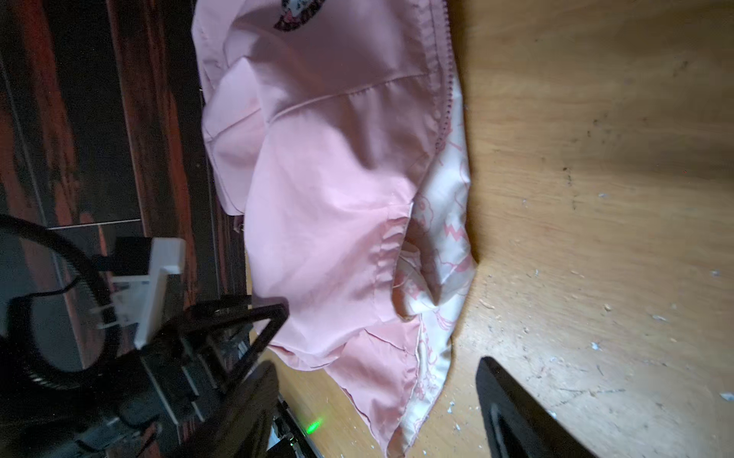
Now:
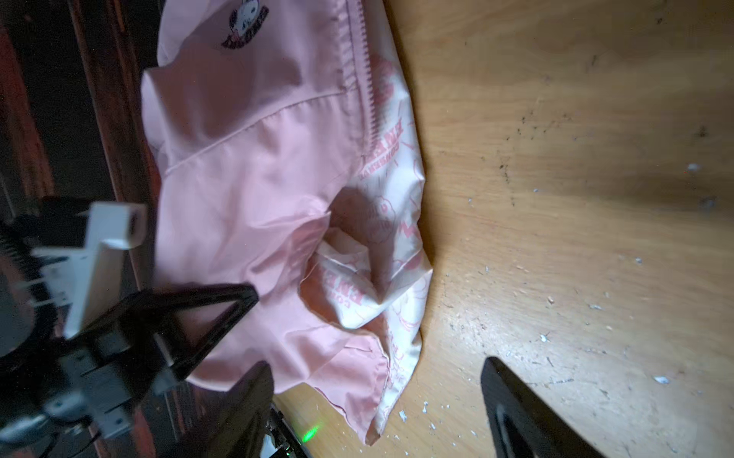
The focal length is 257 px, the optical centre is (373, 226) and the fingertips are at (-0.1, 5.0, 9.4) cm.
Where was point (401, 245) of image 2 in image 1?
[450, 248]
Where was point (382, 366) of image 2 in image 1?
[411, 372]
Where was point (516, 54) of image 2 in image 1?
[593, 54]
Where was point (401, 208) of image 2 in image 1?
[442, 210]
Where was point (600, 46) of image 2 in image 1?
[693, 52]
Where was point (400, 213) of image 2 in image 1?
[440, 215]
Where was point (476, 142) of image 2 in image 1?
[537, 142]
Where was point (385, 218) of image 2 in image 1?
[420, 216]
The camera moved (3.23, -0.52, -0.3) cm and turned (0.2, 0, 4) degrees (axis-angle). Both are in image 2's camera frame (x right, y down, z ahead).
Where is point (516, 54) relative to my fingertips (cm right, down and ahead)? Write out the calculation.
Same point in image 1: (593, 54)
Lens distortion: small
Without the rotation = (593, 54) rotated by (-0.2, 0, -4) degrees = (580, 40)
Parallax in x = 580 - 516 = 64 px
Pixels from centre = 580 - 373 = 207 px
Depth = (focal length · move right - pixels from centre · move ahead) / parallax = (257 · 3.23 - 207 · (-0.3)) / 64 = (830.11 - (-62.1)) / 64 = 892.21 / 64 = 13.9 cm
Right of the camera ≈ 7.7 cm
Down from the camera ≈ -8.8 cm
From the fingertips = (right, down, depth) - fingertips = (7.7, -8.8, 13.9) - (-0.1, 5.0, 9.4) = (7.8, -13.8, 4.5) cm
Between the fingers? no
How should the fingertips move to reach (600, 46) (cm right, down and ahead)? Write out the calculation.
Same point in image 1: (693, 52)
Lens distortion: small
Without the rotation = (693, 52) rotated by (-0.2, 0, -4) degrees = (679, 31)
Parallax in x = 679 - 600 = 79 px
Pixels from centre = 679 - 373 = 306 px
Depth = (focal length · move right - pixels from centre · move ahead) / parallax = (257 · 3.23 - 306 · (-0.3)) / 79 = (830.11 - (-91.8)) / 79 = 921.91 / 79 = 11.7 cm
Right of the camera ≈ 10.3 cm
Down from the camera ≈ -7.7 cm
From the fingertips = (right, down, depth) - fingertips = (10.3, -7.7, 11.7) - (-0.1, 5.0, 9.4) = (10.4, -12.7, 2.3) cm
Between the fingers? no
